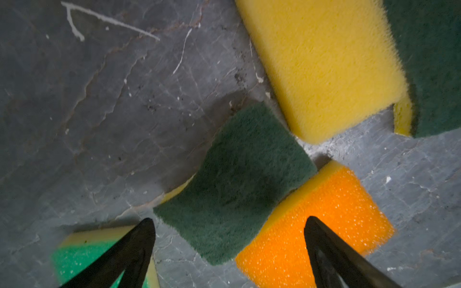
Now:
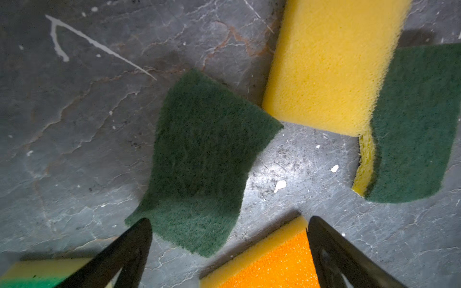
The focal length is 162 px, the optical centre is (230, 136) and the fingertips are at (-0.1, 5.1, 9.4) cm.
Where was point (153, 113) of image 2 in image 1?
[162, 73]
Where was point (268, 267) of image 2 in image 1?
[302, 215]
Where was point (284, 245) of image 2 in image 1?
[317, 190]
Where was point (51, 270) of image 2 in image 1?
[97, 236]
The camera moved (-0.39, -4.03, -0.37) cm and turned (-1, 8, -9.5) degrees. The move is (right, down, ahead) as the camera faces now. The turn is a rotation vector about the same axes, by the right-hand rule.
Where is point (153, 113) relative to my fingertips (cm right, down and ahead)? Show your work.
In image 1: (162, 73)
Lens distortion: small
Corrected for the turn = (162, 73) rotated by (1, -8, 9.5) degrees = (146, 52)
Shift in y = 52 − 113 = -61 px
Pixels from centre = 52 − 136 = -84 px
Depth = (focal length × move down − pixels from centre × move ahead) / shift = (162 × (-4.03) − (-84) × (-0.37)) / (-61) = (-652.86 − 31.08) / (-61) = -683.94 / (-61) = 11.2 cm
Right of the camera = (x − centre x) × depth / focal length = (153 − 230) × 11.2 / 162 = -5.3 cm
Down from the camera = (y − centre y) × depth / focal length = (113 − 136) × 11.2 / 162 = -1.6 cm
Offset = (right, down, depth) − fingertips = (-5.3, -1.6, 11.2) − (-0.1, 5.1, 9.4) = (-5.2, -6.7, 1.8) cm
Is that point where the fingertips would close? no
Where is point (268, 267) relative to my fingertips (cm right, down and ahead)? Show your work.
In image 1: (302, 215)
Lens distortion: small
Corrected for the turn = (302, 215) rotated by (1, -8, 9.5) degrees = (263, 217)
Shift in y = 217 − 267 = -50 px
Pixels from centre = 217 − 136 = 81 px
Depth = (focal length × move down − pixels from centre × move ahead) / shift = (162 × (-4.03) − 81 × (-0.37)) / (-50) = (-652.86 − (-29.97)) / (-50) = -622.89 / (-50) = 12.5 cm
Right of the camera ≈ 2.9 cm
Down from the camera ≈ 9.5 cm
Offset = (right, down, depth) − fingertips = (2.9, 9.5, 12.5) − (-0.1, 5.1, 9.4) = (3.0, 4.4, 3.1) cm
Is that point where the fingertips would close? no
